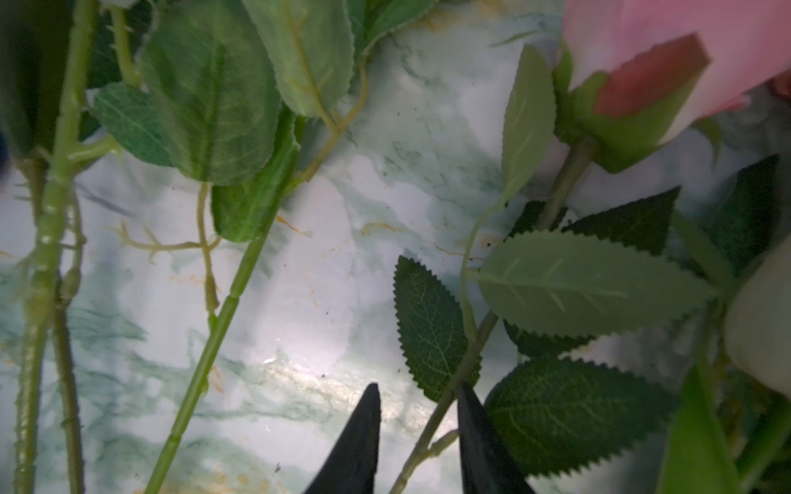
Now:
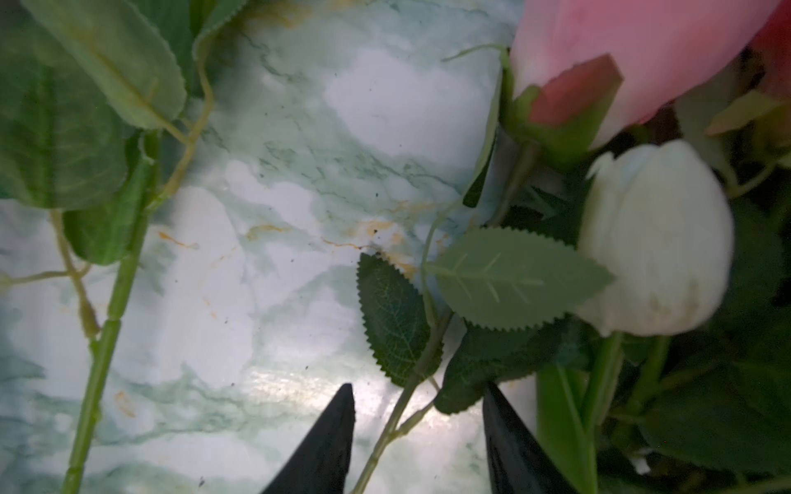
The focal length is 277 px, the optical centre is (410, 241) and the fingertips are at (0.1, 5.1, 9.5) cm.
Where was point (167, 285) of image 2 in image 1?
[275, 267]
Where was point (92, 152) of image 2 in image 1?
[244, 131]
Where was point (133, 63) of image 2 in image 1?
[321, 53]
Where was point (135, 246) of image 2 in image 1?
[266, 228]
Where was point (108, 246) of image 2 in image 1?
[243, 224]
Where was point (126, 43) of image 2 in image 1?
[324, 33]
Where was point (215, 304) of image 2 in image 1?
[319, 293]
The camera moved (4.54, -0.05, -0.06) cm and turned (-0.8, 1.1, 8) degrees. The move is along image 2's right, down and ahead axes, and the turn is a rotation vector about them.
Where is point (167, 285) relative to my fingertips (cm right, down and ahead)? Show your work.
Match in image 1: (275, 267)
Lens distortion: small
Corrected for the turn = (275, 267) rotated by (0.8, -1.1, -8) degrees = (273, 282)
Disparity in x = 273 - 167 = 106 px
Pixels from centre = 273 - 410 = -137 px
Depth = (focal length * move right - pixels from centre * move ahead) / disparity = (277 * 4.54 - (-137) * (-0.06)) / 106 = (1257.58 - 8.22) / 106 = 1249.36 / 106 = 11.8 cm
Right of the camera ~ -10.5 cm
Down from the camera ~ 1.7 cm
From the fingertips = (right, down, depth) - fingertips = (-10.5, 1.7, 11.8) - (0.1, 5.1, 9.5) = (-10.6, -3.4, 2.3) cm
Would the fingertips close on that exact spot? no
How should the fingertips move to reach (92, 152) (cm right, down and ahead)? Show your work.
Match in image 1: (244, 131)
Lens distortion: small
Corrected for the turn = (244, 131) rotated by (0.8, -1.1, -8) degrees = (222, 150)
Disparity in x = 222 - 92 = 130 px
Pixels from centre = 222 - 410 = -188 px
Depth = (focal length * move right - pixels from centre * move ahead) / disparity = (277 * 4.54 - (-188) * (-0.06)) / 130 = (1257.58 - 11.28) / 130 = 1246.3 / 130 = 9.6 cm
Right of the camera ~ -11.1 cm
Down from the camera ~ -2.9 cm
From the fingertips = (right, down, depth) - fingertips = (-11.1, -2.9, 9.6) - (0.1, 5.1, 9.5) = (-11.2, -8.0, 0.1) cm
Would the fingertips close on that exact spot? no
